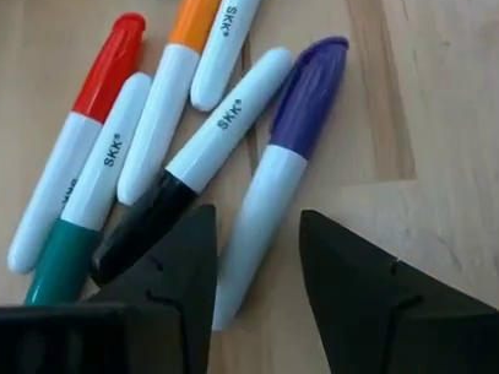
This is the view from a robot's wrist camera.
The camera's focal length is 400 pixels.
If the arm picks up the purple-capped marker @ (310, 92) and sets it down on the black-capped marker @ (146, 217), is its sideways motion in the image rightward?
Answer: no
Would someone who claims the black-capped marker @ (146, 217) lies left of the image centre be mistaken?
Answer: no
